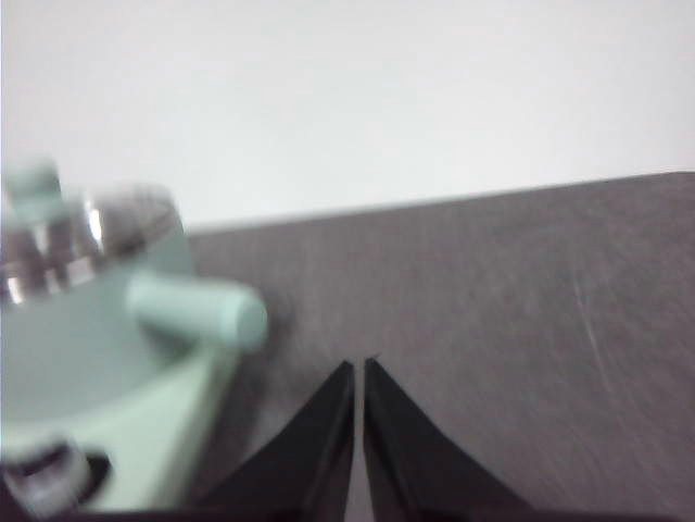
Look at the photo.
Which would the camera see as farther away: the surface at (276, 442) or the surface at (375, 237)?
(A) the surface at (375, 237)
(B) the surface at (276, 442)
A
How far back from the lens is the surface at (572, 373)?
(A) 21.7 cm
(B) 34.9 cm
B
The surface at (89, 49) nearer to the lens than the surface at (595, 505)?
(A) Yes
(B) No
B
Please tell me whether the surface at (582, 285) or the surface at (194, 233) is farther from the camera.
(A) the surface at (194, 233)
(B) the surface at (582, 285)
A
